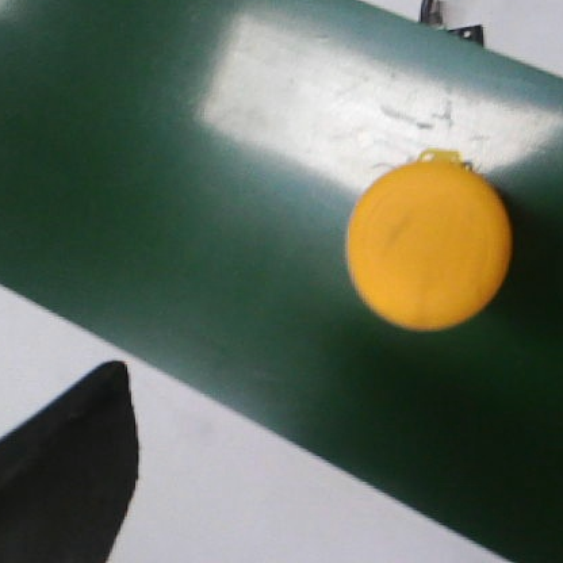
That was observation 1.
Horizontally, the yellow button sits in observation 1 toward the right.
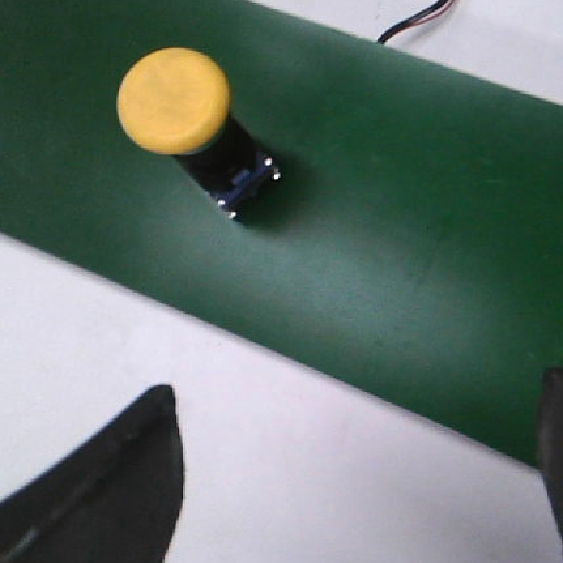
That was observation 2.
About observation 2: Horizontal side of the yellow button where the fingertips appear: right
